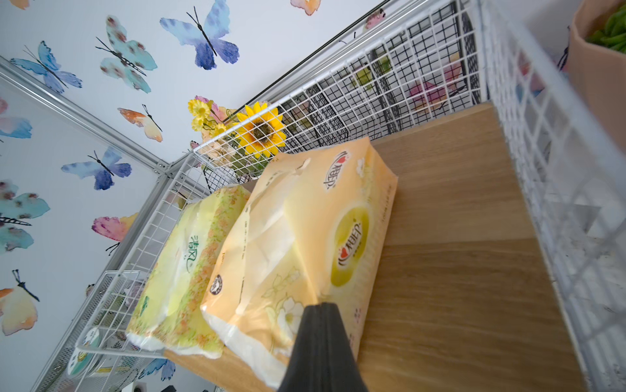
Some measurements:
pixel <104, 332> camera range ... 44.9cm
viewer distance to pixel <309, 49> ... 39.1cm
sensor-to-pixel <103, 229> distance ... 58.8cm
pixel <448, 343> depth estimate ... 9.9cm
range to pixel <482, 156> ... 13.2cm
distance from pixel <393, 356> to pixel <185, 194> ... 83.1cm
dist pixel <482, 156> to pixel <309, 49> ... 35.8cm
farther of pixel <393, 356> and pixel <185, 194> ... Pixel <185, 194>
